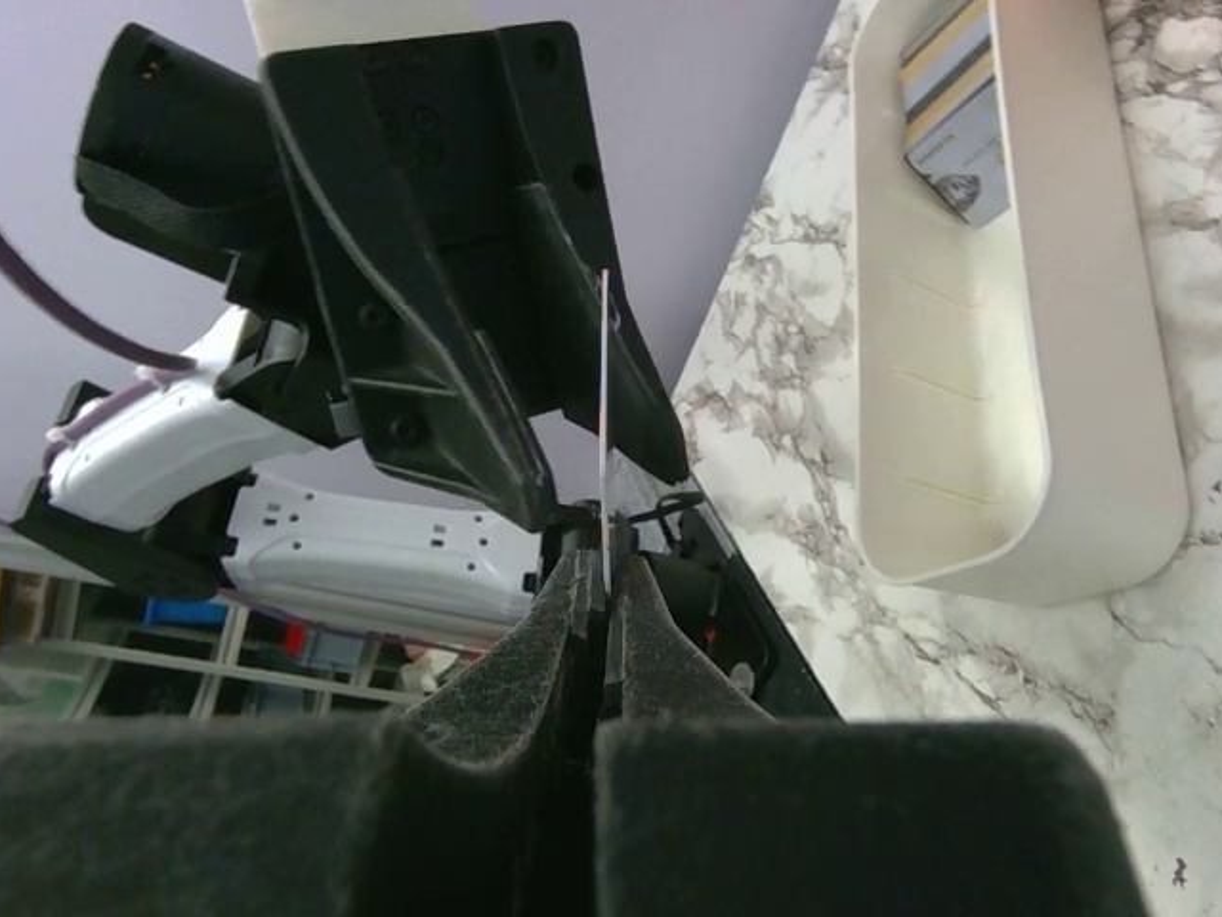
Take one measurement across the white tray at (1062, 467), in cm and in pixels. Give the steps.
Physical size ≈ 12.2 cm
Opposite edges: (858, 306), (1150, 297)
Size in pixels = √((1150 - 858)² + (306 - 297)²) = 292 px
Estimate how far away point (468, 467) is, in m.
0.19
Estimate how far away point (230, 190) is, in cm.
25.6
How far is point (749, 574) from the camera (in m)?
0.60
